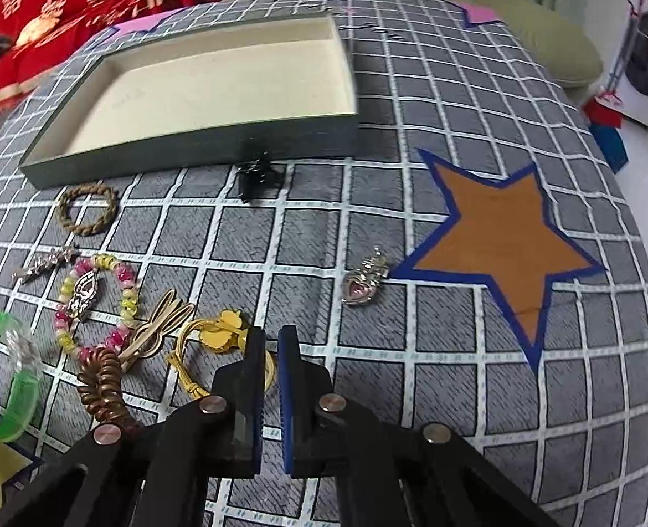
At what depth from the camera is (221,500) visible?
0.12m

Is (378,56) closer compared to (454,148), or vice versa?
(454,148)

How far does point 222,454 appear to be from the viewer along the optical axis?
64 mm

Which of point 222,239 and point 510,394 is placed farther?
point 222,239

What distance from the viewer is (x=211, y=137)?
0.20m

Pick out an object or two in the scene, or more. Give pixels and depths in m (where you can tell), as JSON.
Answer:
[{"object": "heart pendant", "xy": [364, 284], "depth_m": 0.176}, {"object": "yellow hair tie", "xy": [222, 334]}]

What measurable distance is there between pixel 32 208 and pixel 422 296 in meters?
0.31

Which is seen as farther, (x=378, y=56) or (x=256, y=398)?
(x=378, y=56)

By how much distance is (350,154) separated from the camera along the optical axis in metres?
0.22

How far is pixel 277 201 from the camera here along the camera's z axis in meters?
0.20

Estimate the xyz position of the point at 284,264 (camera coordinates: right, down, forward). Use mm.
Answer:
(-22, 0, 185)

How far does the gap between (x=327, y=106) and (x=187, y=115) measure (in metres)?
0.12

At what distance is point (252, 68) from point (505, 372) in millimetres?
327

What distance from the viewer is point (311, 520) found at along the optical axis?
12.0cm

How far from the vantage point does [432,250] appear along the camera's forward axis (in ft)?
0.62

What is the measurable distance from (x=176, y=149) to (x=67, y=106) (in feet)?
0.62

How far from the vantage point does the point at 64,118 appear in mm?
250

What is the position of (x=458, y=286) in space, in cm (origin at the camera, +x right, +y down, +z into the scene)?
(7.4, 1.3, 17.7)
